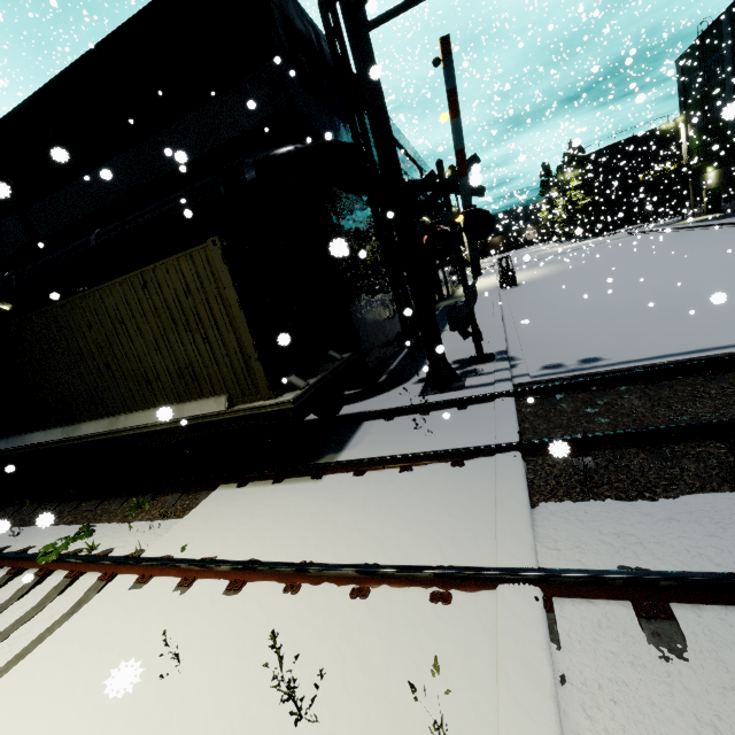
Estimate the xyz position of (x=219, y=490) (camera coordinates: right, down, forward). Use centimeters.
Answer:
(-271, 226, 674)

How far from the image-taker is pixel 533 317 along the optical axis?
14742mm

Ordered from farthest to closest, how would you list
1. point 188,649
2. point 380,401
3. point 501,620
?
point 380,401, point 188,649, point 501,620

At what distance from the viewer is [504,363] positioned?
9180 millimetres

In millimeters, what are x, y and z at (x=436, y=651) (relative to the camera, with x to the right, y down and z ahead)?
(543, 2221, 2871)

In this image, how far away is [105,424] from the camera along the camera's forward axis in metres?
7.47

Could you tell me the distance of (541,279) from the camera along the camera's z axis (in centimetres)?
2577

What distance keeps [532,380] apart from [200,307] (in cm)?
689

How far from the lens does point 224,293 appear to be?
583 cm

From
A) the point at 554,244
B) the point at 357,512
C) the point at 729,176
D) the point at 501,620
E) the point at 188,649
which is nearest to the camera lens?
the point at 501,620

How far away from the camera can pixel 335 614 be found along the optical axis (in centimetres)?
346

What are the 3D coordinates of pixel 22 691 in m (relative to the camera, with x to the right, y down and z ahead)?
(-3.38, 3.18, 3.60)

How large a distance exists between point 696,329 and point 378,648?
10.0m

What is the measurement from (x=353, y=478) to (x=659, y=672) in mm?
4046

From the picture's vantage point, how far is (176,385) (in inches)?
265

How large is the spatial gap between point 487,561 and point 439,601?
0.63 m

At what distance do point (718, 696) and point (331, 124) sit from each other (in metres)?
14.4

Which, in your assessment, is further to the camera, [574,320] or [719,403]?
[574,320]

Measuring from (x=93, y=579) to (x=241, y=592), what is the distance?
276 cm

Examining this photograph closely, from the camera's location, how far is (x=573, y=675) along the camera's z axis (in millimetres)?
2531

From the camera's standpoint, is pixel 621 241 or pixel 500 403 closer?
pixel 500 403

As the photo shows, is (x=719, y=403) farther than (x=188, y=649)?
Yes

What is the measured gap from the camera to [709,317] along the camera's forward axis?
9164 mm
